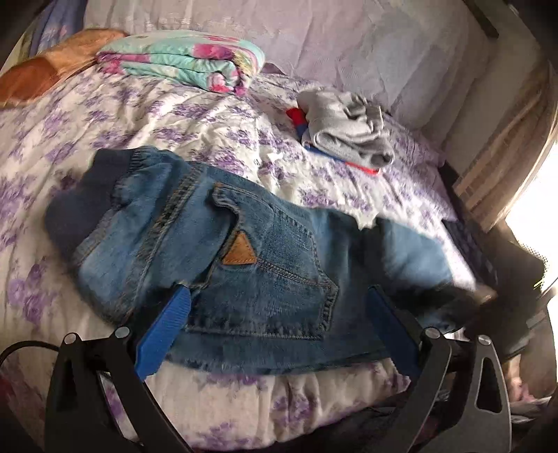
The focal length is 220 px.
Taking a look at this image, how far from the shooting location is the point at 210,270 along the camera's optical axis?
0.118 metres

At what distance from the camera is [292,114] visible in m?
0.480

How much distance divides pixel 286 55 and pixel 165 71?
52.9cm

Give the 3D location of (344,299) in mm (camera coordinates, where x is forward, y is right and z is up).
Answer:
(165, 55, -58)

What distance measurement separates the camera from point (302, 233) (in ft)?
0.602

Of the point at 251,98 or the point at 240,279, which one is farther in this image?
the point at 251,98

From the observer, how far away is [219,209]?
0.135 meters

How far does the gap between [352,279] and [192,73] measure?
1.654 ft

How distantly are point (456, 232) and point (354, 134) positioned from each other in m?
0.516

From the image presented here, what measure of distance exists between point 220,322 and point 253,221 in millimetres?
70

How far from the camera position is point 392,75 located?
0.632 m

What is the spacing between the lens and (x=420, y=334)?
0.064m

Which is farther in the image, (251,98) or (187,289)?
(251,98)

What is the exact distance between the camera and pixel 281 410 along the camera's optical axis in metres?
0.113

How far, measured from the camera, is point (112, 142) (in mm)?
181

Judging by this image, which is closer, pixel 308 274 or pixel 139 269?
pixel 139 269

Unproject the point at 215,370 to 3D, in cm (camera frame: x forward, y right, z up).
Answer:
(10.3, -3.6, -8.3)
